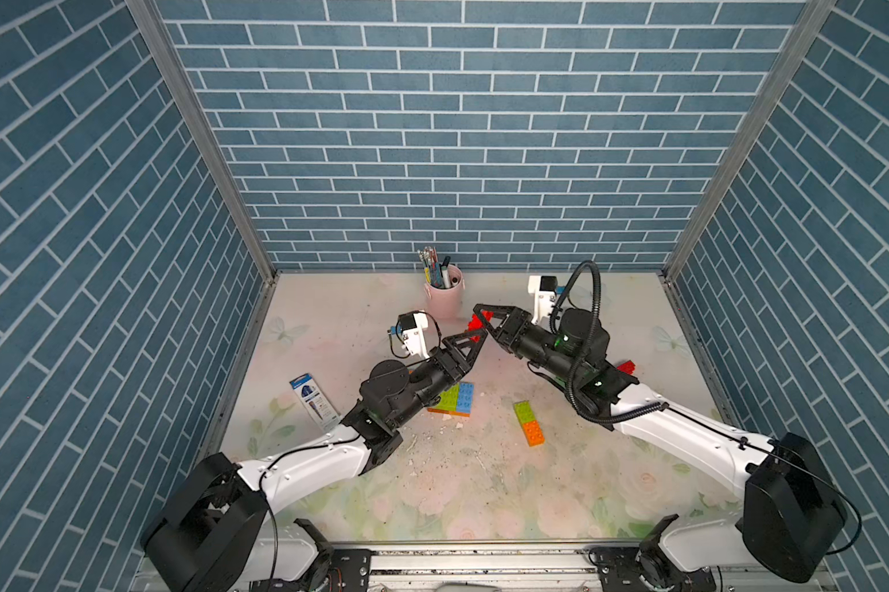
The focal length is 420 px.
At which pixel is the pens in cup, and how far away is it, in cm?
(435, 273), 103.6 cm
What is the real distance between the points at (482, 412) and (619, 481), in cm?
31.3
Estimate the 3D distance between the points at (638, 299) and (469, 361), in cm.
72.8
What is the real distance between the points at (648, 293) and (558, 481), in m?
0.63
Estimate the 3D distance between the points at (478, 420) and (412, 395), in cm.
35.5
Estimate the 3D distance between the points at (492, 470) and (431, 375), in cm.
32.4
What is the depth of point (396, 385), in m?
0.59
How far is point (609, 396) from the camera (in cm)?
59.4
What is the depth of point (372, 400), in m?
0.58
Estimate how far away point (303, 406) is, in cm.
95.0
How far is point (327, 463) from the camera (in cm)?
53.5
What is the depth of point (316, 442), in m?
0.56
